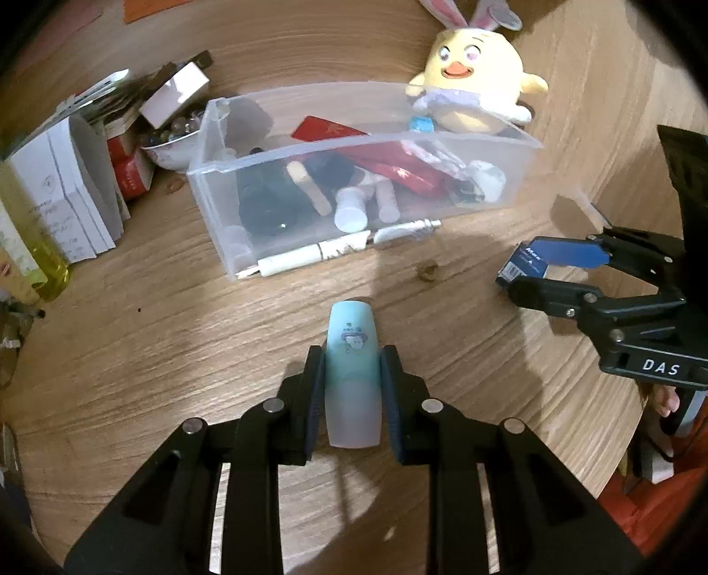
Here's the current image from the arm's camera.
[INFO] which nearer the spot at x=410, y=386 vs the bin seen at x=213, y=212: the spot at x=410, y=386
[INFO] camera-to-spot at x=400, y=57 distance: 30.7 cm
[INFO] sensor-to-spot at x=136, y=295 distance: 14.8 cm
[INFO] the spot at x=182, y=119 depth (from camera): 19.2 cm
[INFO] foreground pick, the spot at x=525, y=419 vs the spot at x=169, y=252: the spot at x=525, y=419
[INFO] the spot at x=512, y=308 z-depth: 15.6 cm
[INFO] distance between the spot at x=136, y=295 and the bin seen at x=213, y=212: 9.9 cm
